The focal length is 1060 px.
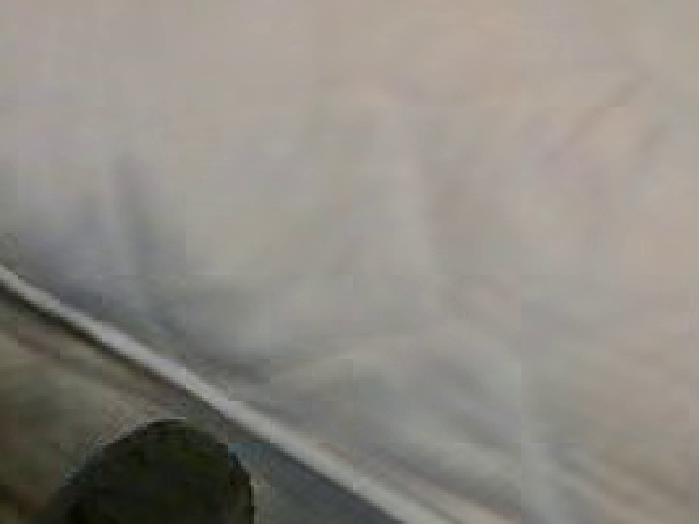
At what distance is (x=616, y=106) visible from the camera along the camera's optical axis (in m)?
0.36

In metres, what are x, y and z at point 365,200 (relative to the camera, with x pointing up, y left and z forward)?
(0.020, -0.006, 0.355)

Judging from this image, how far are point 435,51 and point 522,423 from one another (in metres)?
0.16

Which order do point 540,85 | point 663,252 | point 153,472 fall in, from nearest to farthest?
point 153,472 → point 663,252 → point 540,85

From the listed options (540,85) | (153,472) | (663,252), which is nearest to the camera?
(153,472)

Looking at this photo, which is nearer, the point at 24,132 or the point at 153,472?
the point at 153,472

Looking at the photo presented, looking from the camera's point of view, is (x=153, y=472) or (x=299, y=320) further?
(x=299, y=320)

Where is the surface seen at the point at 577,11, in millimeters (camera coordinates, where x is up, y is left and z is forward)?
(95, -87, 411)

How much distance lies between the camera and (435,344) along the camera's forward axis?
32.2cm

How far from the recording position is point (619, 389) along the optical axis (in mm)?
290

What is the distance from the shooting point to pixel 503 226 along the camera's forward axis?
1.090 feet

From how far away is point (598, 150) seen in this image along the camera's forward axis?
34.5 centimetres

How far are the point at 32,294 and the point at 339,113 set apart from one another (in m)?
0.13

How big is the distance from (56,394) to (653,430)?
0.24 meters

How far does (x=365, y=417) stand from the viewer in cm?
33.1

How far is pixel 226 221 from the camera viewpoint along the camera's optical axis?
370mm

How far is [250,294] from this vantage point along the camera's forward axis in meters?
0.36

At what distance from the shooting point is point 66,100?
42.4cm

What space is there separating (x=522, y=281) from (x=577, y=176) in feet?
0.14

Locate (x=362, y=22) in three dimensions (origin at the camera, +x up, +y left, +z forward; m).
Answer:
(0.090, -0.006, 0.423)

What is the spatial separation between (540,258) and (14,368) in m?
0.22

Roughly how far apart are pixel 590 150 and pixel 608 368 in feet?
0.28
